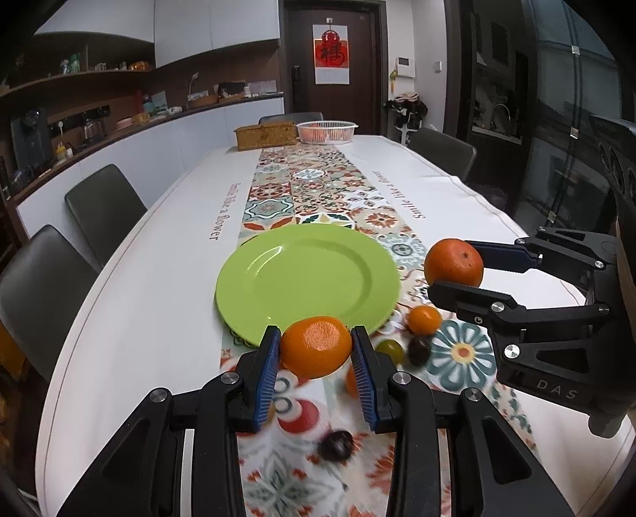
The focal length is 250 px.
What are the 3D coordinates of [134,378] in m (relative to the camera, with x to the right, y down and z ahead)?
(-0.201, 0.120, 0.197)

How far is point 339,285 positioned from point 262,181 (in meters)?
0.422

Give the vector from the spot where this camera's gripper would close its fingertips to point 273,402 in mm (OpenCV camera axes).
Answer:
(-37, 81, 60)

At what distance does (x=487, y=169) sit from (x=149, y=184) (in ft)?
8.817

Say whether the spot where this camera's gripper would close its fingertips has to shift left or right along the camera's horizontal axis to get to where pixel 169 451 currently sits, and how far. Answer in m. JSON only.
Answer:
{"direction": "left", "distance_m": 0.043}

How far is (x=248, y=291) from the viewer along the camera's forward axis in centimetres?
28.3

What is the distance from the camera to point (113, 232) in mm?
733

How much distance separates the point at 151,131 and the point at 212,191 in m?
1.175

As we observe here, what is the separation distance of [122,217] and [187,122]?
3.921 feet

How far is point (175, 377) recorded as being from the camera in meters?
0.204

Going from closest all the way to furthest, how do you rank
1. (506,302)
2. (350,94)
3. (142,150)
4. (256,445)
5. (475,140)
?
(506,302), (256,445), (142,150), (475,140), (350,94)

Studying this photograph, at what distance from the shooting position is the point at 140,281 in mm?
318

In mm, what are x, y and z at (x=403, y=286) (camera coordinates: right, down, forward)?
(110, 21, 290)

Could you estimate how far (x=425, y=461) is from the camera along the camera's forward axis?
0.137 feet

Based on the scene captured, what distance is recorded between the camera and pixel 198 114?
147.3 centimetres

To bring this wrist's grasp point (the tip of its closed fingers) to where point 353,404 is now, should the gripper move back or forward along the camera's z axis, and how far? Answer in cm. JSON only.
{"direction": "forward", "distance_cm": 5.6}

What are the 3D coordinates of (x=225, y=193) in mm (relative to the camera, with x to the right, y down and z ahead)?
(-219, -188, 551)

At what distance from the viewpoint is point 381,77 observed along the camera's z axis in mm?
1688

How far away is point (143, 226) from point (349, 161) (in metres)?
0.611

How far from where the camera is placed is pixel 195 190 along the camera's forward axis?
1.961 ft

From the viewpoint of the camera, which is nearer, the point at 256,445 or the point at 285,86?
the point at 256,445

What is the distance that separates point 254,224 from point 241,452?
1.170 ft

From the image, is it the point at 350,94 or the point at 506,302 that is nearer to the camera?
the point at 506,302

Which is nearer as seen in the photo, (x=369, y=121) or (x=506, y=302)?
(x=506, y=302)

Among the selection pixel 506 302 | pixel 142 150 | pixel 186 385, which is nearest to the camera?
pixel 506 302

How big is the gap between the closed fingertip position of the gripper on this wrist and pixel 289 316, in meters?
0.131

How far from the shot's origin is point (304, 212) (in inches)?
17.44
